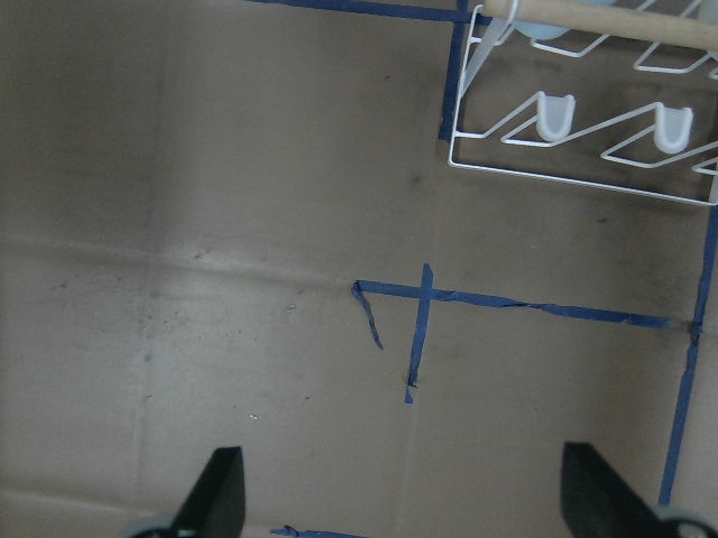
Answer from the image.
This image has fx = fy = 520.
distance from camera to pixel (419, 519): 48.6 centimeters
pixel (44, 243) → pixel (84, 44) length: 18.2 centimeters
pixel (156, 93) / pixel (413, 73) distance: 22.6 centimeters
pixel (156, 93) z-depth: 45.9 centimeters
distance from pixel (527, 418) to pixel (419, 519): 13.9 centimeters
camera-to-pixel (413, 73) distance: 44.8 centimeters
